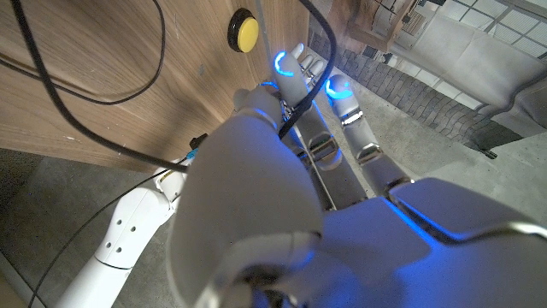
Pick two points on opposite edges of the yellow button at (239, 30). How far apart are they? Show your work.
True span ≈ 7.7 cm
Edge pixels: (227, 30), (258, 30)
Span in pixels = 258 − 227 = 31 px
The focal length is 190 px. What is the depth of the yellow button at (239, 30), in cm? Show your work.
Distance from the camera = focal length × true span / span in pixels = 190 × 7.7 / 31 = 47.2 cm
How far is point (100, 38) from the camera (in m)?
0.258
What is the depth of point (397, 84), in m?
0.740
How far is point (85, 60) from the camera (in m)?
0.257
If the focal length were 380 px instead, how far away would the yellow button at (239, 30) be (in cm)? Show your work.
Distance from the camera = focal length × true span / span in pixels = 380 × 7.7 / 31 = 94.4 cm
